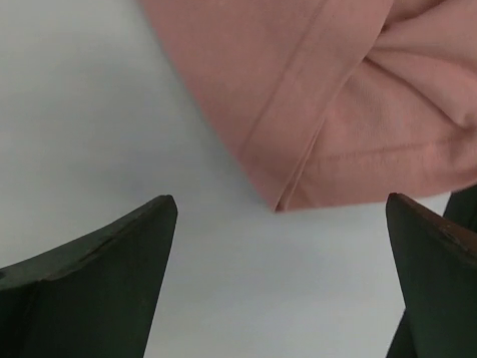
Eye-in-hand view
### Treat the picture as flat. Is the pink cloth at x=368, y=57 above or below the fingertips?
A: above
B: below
A

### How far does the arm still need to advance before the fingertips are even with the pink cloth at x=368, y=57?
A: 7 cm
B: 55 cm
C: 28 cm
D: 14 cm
A

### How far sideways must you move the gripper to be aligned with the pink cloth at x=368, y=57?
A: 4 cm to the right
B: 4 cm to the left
A

